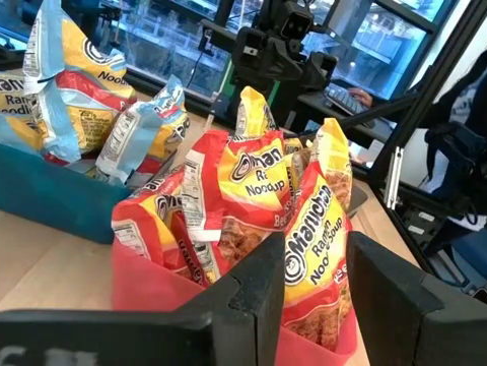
Prompt: How far forward along the approach axis does the packet at pixel (x=318, y=295) sit relative to the gripper's fingertips?
Options: 21.3 centimeters | 9.0 centimeters | 13.8 centimeters
Response: 9.0 centimeters

Prompt: How far should I advance the hand so its fingertips are level with the blue bin at pixel (x=9, y=181)?
Options: 28.0 centimeters | 4.1 centimeters | 7.8 centimeters | 14.8 centimeters
Response: 14.8 centimeters

Prompt: Which side would I find the packet at pixel (x=318, y=295) on relative to my fingers, left or right?
Options: right | left
Response: right

Prompt: Left or right: where is the blue bin at pixel (x=9, y=181) relative to the jaws?
Options: right | left
Response: left

